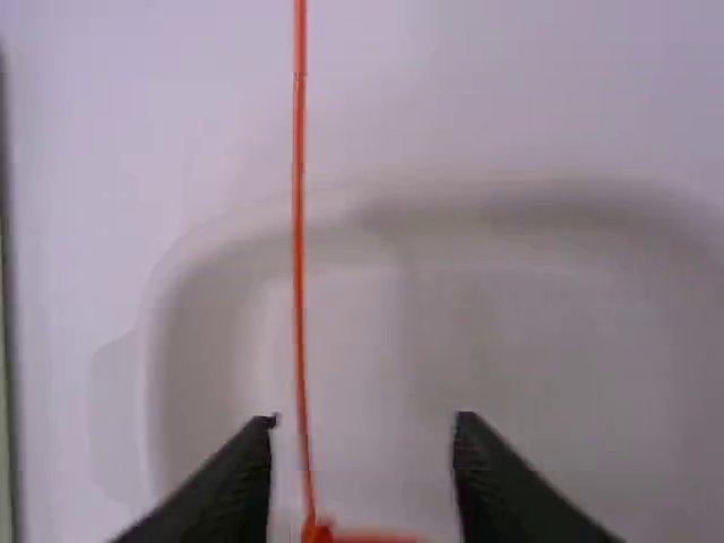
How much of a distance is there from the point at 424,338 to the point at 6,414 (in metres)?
0.22

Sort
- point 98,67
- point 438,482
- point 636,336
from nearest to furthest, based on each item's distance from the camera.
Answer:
point 636,336
point 438,482
point 98,67

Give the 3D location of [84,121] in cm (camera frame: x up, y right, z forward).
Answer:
(7.8, -14.1, 22.2)

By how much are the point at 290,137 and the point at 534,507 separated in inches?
6.55

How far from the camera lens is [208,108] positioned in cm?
20.0

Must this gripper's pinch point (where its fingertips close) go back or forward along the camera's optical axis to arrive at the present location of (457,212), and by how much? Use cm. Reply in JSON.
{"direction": "forward", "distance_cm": 4.3}

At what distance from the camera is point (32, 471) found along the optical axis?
23.0 centimetres

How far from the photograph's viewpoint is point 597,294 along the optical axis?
147 mm

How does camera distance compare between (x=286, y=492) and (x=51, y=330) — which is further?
(x=51, y=330)

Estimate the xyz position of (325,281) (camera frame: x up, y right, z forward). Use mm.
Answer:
(-2, -15, 178)

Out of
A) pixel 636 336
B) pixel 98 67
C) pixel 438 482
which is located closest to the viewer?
pixel 636 336

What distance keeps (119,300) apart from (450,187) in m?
0.17

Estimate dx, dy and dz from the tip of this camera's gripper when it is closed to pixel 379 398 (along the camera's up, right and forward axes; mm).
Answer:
(-12, 6, 77)

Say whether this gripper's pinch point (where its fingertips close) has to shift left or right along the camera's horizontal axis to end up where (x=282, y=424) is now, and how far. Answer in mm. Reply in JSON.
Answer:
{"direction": "left", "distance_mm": 34}

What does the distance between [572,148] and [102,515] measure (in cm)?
26.6

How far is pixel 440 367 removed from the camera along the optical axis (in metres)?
0.17

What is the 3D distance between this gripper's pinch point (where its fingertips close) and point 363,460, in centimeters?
8.7

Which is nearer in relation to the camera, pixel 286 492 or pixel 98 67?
pixel 286 492

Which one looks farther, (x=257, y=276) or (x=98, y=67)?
(x=98, y=67)

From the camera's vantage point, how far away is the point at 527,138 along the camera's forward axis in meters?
0.16

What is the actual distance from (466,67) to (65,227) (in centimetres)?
20.8

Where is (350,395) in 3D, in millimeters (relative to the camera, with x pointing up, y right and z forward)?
(-47, -5, 176)

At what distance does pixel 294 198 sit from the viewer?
146mm

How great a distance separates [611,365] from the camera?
14.7 centimetres

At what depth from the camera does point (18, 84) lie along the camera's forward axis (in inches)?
9.26

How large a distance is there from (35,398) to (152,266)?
10.2cm

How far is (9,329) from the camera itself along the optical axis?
0.769ft
